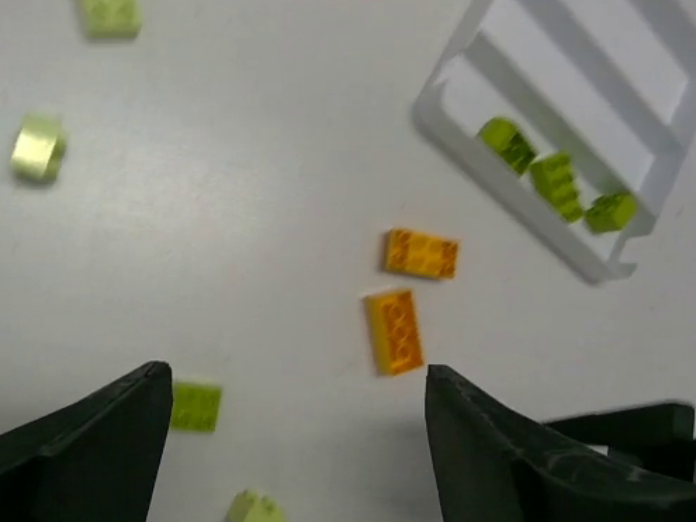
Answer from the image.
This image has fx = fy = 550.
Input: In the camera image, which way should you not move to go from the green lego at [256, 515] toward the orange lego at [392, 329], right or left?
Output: left
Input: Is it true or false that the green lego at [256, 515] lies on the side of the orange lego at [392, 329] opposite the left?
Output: false
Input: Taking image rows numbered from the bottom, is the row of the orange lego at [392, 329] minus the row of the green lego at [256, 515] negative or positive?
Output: positive
